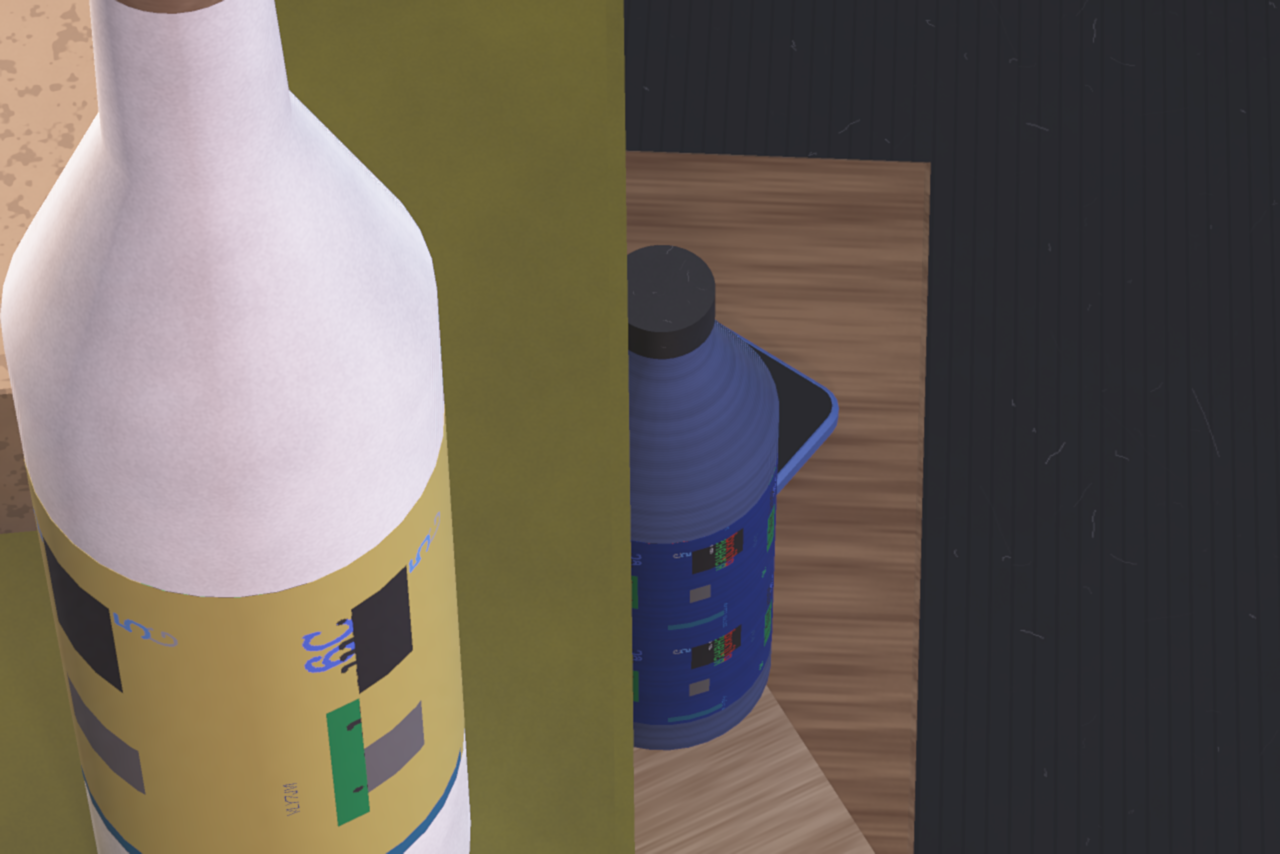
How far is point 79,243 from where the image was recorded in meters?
0.853

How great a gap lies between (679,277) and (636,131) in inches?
49.18

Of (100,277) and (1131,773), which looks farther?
(1131,773)

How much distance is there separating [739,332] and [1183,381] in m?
0.955

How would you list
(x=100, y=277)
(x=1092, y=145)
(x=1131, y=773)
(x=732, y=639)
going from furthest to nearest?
(x=1092, y=145) > (x=1131, y=773) > (x=732, y=639) > (x=100, y=277)

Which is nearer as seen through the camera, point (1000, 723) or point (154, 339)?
point (154, 339)

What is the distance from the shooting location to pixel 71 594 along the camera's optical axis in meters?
0.921

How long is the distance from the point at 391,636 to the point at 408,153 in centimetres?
23.3

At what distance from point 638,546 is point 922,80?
1245 millimetres

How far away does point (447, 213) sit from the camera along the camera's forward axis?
1130 millimetres

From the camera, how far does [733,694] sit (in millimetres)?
1538

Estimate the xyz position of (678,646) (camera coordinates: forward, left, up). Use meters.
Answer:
(1.501, -0.011, -0.065)

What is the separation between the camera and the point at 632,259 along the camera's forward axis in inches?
55.72

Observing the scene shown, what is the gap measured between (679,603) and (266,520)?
611 mm

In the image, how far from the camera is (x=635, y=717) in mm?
1536

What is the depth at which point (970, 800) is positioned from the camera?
2427mm

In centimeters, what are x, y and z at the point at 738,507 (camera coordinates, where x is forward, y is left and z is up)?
(145.4, -2.8, -2.3)

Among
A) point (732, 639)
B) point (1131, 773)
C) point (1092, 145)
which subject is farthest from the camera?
point (1092, 145)

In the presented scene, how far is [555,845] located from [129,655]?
0.146 meters

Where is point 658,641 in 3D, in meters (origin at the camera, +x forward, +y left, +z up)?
(1.498, -0.005, -0.063)

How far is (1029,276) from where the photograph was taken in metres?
2.602

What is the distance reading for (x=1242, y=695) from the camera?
8.069 feet

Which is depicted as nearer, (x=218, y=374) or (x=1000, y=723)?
(x=218, y=374)
